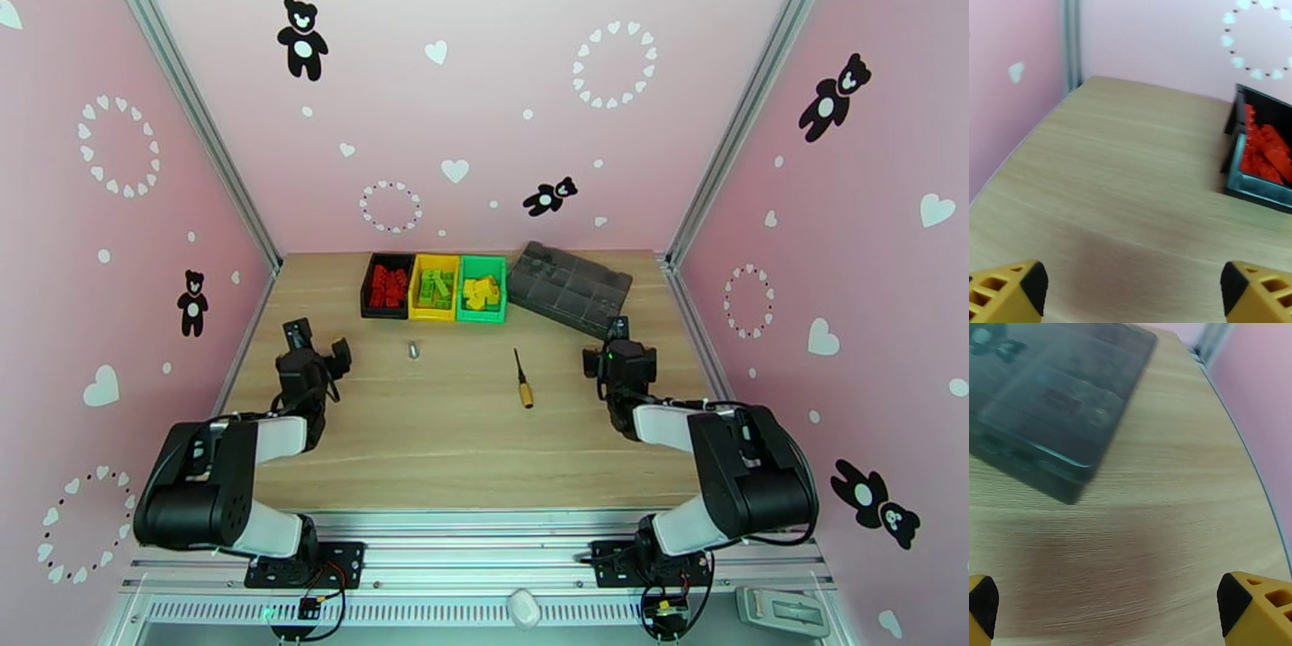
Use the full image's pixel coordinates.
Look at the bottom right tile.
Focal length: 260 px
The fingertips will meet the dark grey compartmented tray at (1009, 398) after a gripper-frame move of 0.06 metres left, 0.05 metres up and 0.09 metres forward.
